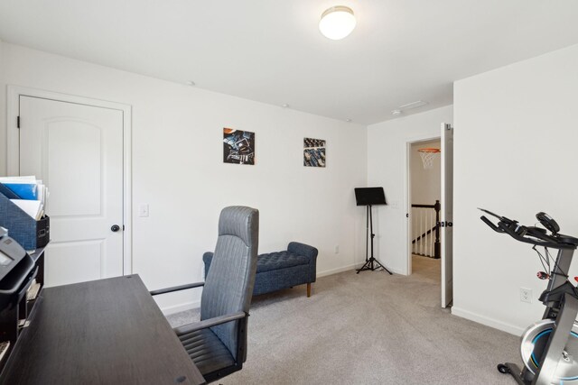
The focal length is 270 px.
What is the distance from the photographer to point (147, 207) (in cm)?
277

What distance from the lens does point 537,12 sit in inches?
69.6

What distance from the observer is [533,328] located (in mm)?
1753

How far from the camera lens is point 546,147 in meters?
2.28

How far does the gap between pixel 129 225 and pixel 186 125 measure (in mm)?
1184

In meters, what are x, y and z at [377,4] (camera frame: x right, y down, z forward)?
(0.54, -1.16, 1.70)

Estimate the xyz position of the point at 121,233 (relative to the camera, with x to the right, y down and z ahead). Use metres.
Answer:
(-1.61, 0.39, 2.64)

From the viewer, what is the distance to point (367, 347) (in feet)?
7.43

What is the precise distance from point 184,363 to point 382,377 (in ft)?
5.25

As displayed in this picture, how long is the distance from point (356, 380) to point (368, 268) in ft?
9.16

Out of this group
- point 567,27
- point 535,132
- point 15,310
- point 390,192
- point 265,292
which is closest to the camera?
point 15,310

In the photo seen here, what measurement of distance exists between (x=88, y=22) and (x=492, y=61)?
3.22m

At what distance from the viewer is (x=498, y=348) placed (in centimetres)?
223

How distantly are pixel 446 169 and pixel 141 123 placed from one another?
10.5ft

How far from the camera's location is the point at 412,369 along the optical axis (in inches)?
78.0

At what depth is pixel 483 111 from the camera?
8.63 feet

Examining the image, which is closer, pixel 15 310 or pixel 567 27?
pixel 15 310

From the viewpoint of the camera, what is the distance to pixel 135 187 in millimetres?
2707

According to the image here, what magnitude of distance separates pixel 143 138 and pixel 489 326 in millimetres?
3809

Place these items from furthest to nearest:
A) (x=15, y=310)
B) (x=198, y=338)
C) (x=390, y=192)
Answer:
(x=390, y=192) → (x=198, y=338) → (x=15, y=310)

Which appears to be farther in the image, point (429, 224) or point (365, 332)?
point (429, 224)

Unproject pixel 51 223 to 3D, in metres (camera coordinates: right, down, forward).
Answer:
(-2.01, 0.26, 2.32)
